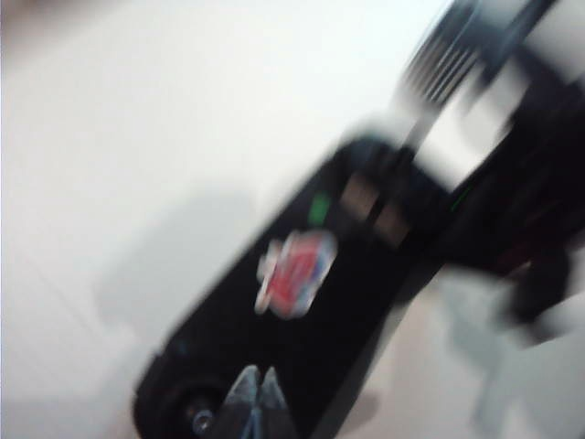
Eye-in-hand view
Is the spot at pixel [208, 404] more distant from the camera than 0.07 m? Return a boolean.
True
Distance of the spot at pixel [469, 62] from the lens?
0.174 m from the camera.
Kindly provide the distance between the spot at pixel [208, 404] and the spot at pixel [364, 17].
Around 0.309 m.
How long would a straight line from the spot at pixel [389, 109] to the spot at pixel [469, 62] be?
I get 0.147 m.
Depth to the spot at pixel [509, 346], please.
Depth: 0.284 m.
